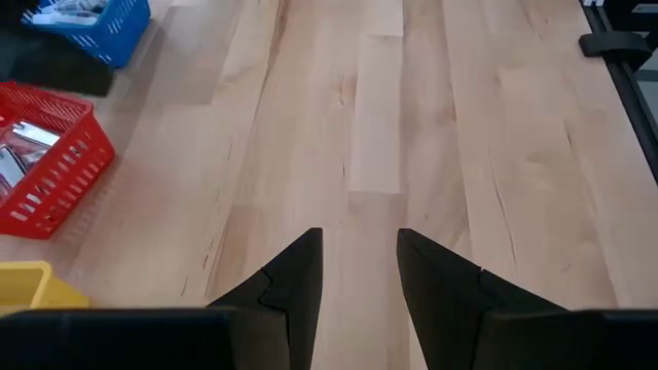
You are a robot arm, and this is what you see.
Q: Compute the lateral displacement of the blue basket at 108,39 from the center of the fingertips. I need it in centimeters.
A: Estimate: 22.6 centimeters to the left.
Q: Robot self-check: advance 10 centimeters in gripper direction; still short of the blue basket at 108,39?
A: Yes.
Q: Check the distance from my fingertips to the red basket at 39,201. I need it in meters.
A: roughly 0.257 meters
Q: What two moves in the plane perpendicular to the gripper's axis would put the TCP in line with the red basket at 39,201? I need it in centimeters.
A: Shift 22.2 centimeters to the left and 3.5 centimeters down.
